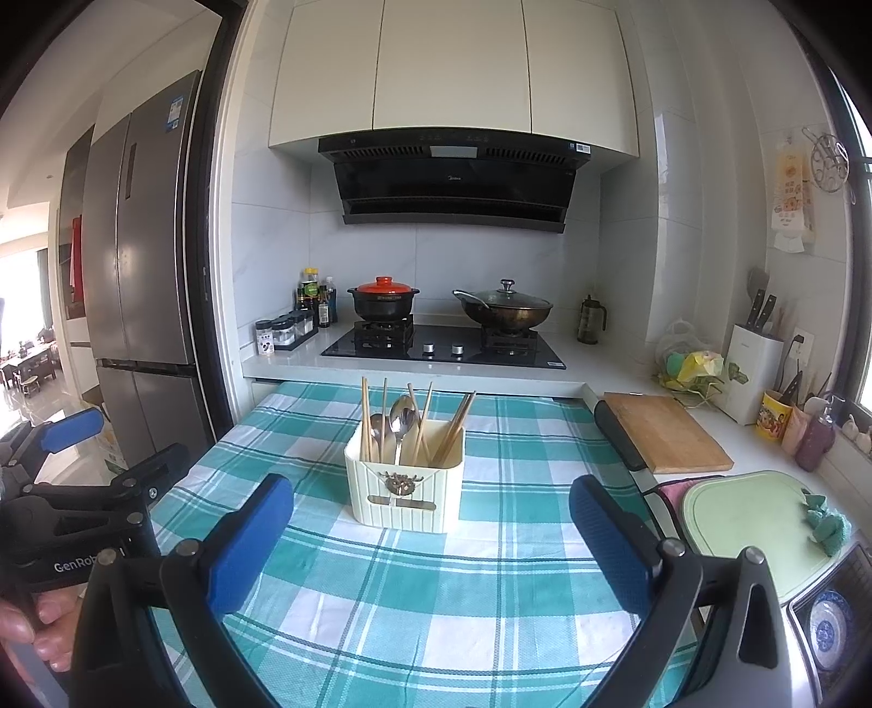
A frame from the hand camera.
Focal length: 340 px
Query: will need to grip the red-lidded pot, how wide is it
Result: Something like 21.5 cm.
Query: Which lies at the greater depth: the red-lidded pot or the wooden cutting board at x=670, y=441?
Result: The farther one is the red-lidded pot.
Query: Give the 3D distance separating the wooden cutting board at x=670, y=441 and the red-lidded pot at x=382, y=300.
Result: Approximately 90.8 cm.
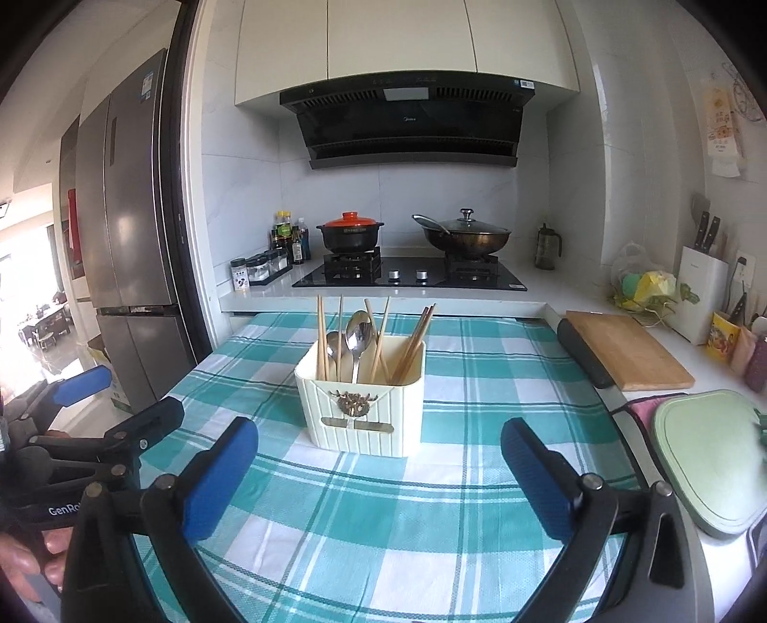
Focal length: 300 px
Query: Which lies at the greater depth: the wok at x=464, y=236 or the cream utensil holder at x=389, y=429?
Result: The farther one is the wok.
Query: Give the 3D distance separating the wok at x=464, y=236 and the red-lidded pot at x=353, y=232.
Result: Approximately 37.7 cm.
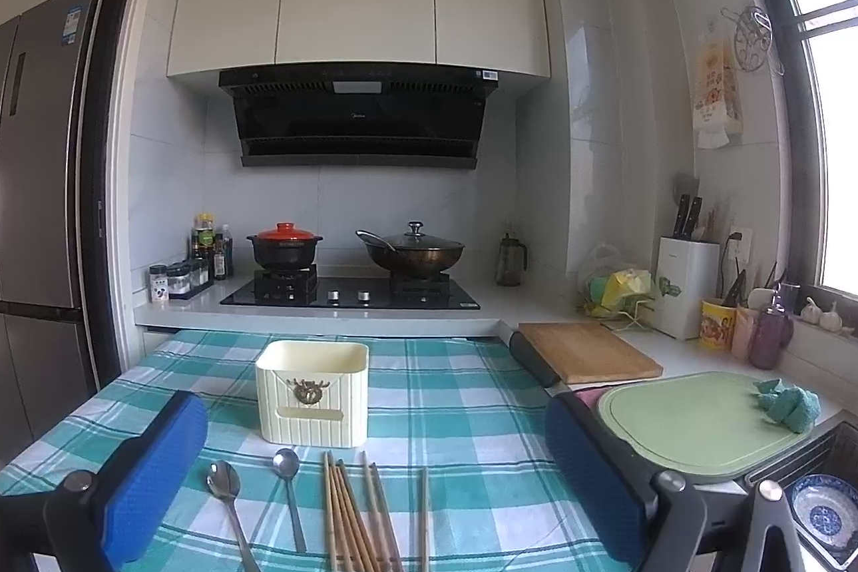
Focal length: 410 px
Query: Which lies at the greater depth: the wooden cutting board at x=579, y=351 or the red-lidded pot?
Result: The farther one is the red-lidded pot.
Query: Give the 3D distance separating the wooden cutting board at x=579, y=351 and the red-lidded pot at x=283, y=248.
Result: Approximately 88.9 cm.
